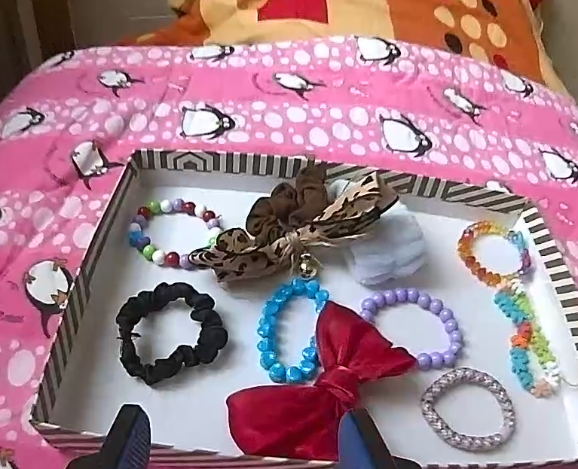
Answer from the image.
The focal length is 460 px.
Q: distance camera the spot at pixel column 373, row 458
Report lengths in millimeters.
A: 90 millimeters.
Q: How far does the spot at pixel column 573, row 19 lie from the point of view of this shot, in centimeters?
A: 72.9 centimeters.
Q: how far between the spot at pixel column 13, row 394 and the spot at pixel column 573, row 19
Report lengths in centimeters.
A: 103.6 centimeters.
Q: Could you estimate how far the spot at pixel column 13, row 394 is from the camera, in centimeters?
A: 22.3 centimeters.
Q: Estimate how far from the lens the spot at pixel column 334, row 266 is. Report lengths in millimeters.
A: 321 millimeters.
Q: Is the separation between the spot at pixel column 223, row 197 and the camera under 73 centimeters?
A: Yep.
